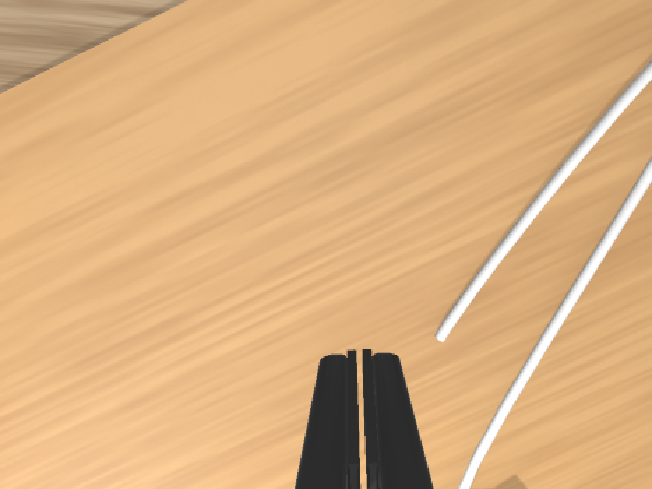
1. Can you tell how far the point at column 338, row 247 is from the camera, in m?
0.230 m
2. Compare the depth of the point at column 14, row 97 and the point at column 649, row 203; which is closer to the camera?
The point at column 14, row 97
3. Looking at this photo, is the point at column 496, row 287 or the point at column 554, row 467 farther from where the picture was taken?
The point at column 554, row 467
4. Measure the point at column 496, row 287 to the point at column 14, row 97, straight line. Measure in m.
0.194 m
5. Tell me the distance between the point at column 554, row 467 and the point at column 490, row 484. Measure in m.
0.032 m
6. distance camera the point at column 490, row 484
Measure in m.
0.281 m
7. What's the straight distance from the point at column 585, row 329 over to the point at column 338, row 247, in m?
0.117 m
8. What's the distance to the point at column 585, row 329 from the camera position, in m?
0.253 m
